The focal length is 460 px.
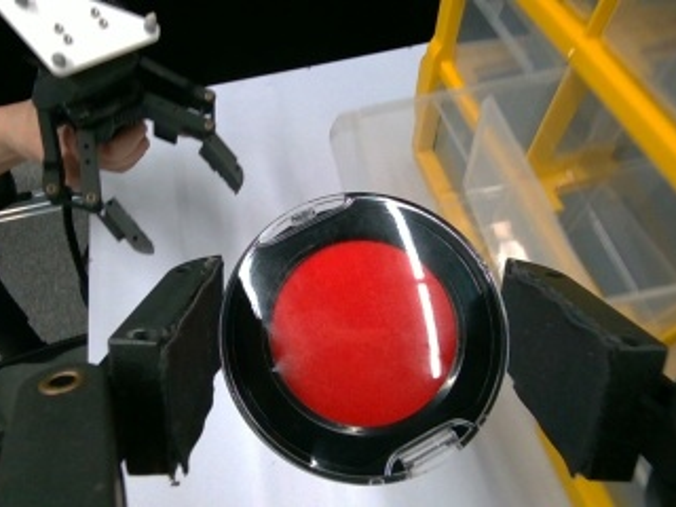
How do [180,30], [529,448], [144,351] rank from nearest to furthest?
[144,351] → [529,448] → [180,30]

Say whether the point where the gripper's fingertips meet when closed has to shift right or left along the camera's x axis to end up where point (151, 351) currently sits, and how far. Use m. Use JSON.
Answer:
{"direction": "left", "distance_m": 0.030}

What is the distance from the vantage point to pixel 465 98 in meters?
0.224

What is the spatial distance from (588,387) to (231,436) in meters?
0.299

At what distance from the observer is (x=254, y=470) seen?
12.41 inches

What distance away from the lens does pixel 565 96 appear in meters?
0.235

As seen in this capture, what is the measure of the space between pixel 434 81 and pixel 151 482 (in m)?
0.361

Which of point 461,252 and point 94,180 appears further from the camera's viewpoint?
point 94,180

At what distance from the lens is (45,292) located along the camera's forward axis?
3.530 ft

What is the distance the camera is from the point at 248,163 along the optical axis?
0.458m

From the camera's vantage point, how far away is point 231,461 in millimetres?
317

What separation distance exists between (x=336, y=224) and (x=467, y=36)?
0.282 metres

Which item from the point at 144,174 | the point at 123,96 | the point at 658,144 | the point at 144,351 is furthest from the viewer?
the point at 144,174

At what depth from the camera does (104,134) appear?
29.3cm

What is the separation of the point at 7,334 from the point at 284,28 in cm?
80.2

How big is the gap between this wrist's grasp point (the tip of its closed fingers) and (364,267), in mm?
23

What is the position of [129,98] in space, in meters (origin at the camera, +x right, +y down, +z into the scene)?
(-0.136, -0.101, 0.291)

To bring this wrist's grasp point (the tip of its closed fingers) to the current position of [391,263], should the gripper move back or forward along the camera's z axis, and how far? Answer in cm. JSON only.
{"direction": "back", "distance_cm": 2.3}

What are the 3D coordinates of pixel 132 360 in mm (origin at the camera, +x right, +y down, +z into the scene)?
(-29, 15, 63)

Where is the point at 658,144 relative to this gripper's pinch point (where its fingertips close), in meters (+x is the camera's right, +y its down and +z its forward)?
(0.121, -0.049, 0.071)

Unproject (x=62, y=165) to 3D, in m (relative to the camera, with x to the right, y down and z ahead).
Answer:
(-0.171, -0.054, 0.275)

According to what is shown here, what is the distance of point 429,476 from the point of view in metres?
0.315

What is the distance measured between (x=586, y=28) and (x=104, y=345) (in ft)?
1.242

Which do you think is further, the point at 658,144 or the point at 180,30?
the point at 180,30

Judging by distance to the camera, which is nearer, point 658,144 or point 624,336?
point 624,336

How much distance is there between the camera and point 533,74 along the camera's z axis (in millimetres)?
228

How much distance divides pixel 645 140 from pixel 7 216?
1.413 meters
